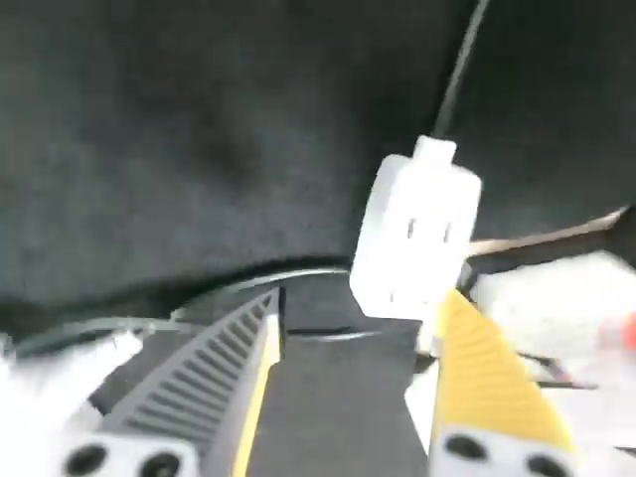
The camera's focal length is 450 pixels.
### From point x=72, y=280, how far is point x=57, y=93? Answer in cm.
A straight line from point x=72, y=280 to point x=57, y=93 would be 6.2 cm long.

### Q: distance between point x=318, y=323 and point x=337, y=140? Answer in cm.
A string stretched from point x=318, y=323 to point x=337, y=140 would measure 7.3 cm.

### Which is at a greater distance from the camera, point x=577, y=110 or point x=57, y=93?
Of point x=577, y=110 and point x=57, y=93, the one with the larger depth is point x=577, y=110.

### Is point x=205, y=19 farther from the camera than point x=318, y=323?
no

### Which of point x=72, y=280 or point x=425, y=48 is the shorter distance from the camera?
In the depth comparison of point x=72, y=280 and point x=425, y=48, the closer one is point x=425, y=48.

